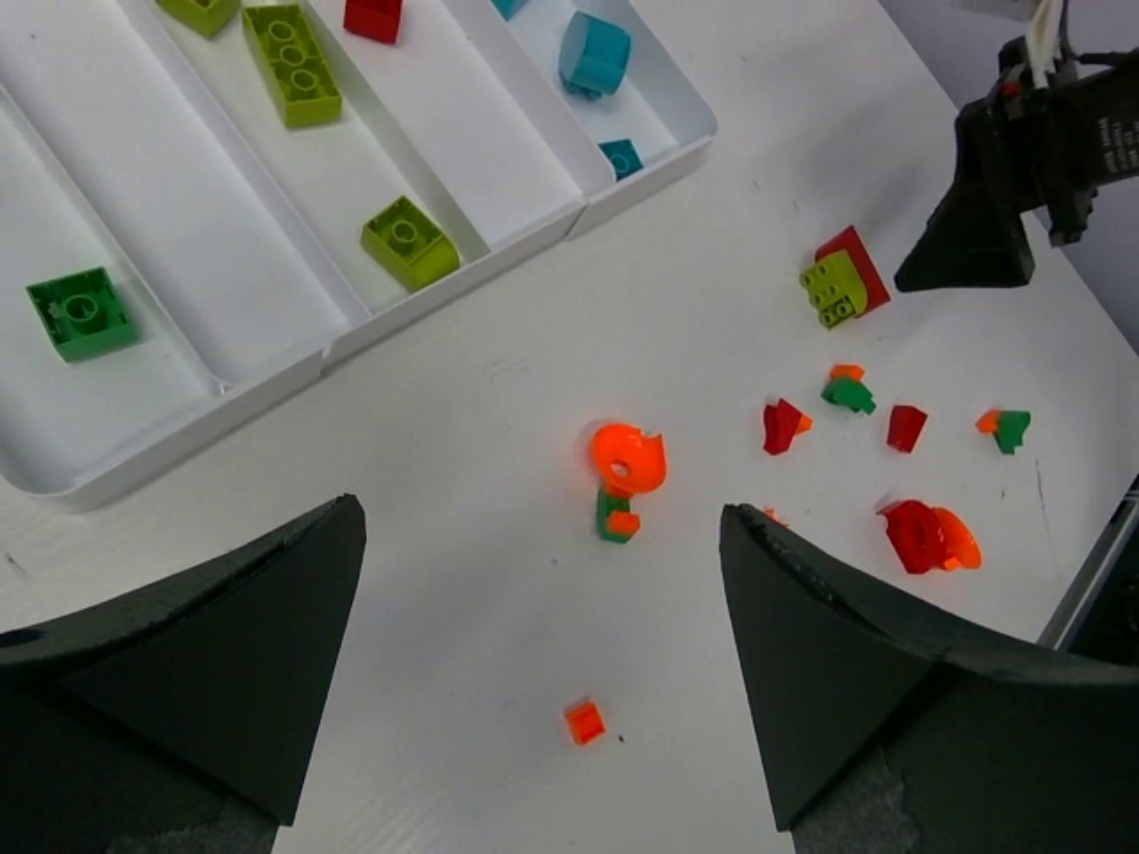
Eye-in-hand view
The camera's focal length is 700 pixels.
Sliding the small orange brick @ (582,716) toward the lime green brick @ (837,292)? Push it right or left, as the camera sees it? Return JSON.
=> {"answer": "right"}
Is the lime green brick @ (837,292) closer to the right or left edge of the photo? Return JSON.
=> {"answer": "right"}
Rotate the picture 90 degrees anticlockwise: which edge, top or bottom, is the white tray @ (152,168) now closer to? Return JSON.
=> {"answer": "bottom"}
